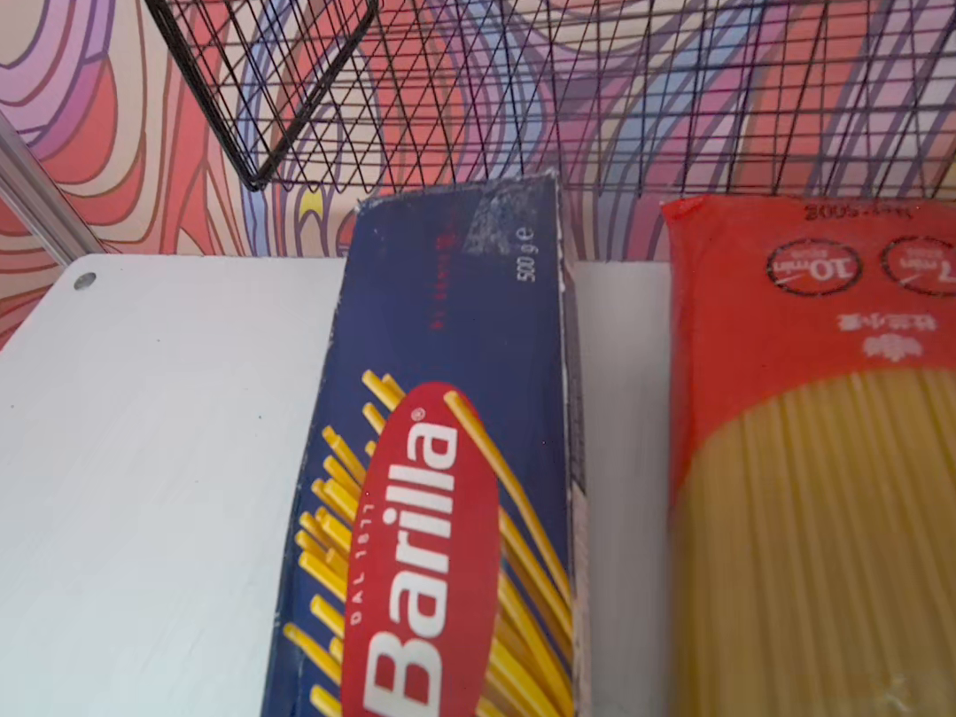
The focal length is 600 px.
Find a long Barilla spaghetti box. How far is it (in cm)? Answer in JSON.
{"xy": [417, 708], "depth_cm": 10.7}
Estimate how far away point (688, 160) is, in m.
0.372
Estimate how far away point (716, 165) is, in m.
0.368
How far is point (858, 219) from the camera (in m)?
0.156
